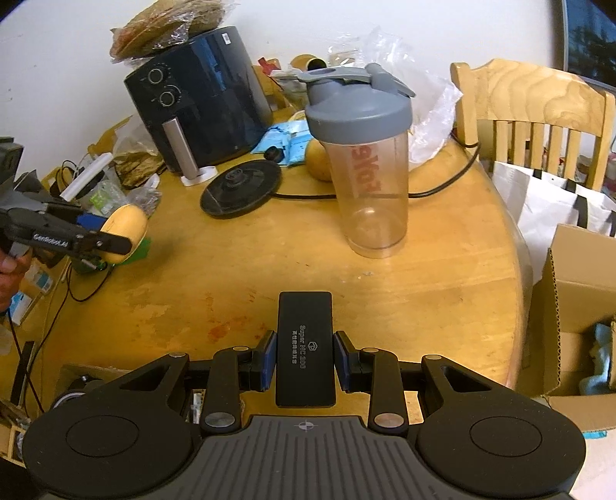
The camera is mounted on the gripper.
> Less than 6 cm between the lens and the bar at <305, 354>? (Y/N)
N
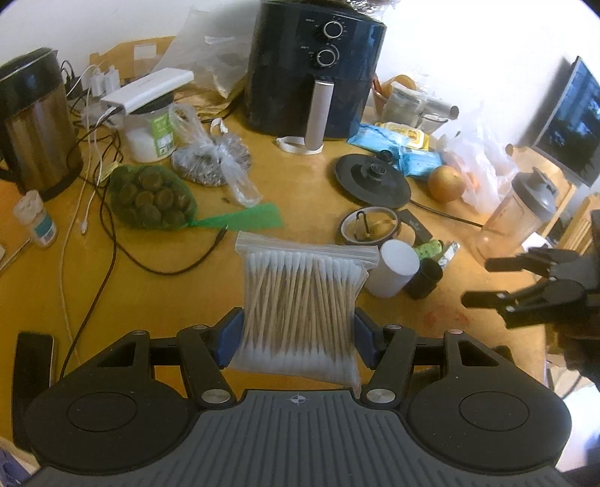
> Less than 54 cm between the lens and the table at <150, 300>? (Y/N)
Y
